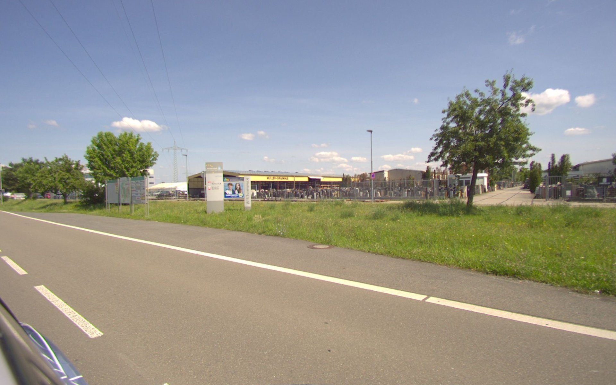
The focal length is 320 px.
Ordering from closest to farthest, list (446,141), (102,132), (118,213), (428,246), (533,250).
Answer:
(533,250) → (428,246) → (446,141) → (118,213) → (102,132)

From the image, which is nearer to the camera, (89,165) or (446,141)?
(446,141)

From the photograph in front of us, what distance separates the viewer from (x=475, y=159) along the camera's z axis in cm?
1309

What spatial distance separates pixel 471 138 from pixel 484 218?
333 centimetres

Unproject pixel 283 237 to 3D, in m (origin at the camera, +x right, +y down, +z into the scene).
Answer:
(-0.68, 1.55, 11.17)

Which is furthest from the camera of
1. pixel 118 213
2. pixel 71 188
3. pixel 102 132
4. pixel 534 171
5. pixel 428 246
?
pixel 71 188

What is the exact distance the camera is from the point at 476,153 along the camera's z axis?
1249 cm

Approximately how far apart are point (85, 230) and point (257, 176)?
139 ft

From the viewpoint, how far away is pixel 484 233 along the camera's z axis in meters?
9.26

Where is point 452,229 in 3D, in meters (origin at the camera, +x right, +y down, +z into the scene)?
(4.62, 1.13, 9.90)

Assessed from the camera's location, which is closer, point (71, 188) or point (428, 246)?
point (428, 246)

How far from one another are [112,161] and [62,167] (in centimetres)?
1292

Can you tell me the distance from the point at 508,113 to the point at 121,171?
29.9 m

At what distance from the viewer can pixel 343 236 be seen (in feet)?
35.1

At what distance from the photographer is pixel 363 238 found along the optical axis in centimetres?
1037

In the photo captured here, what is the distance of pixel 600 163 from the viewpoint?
5121 cm

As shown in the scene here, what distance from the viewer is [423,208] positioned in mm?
15432

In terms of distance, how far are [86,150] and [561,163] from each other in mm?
54932

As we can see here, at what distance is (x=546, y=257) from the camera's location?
241 inches

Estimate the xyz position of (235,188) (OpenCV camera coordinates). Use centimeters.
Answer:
(-407, -20, 1928)

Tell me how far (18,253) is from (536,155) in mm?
18010

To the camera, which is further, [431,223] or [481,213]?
[481,213]

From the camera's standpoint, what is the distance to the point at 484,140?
1251 centimetres
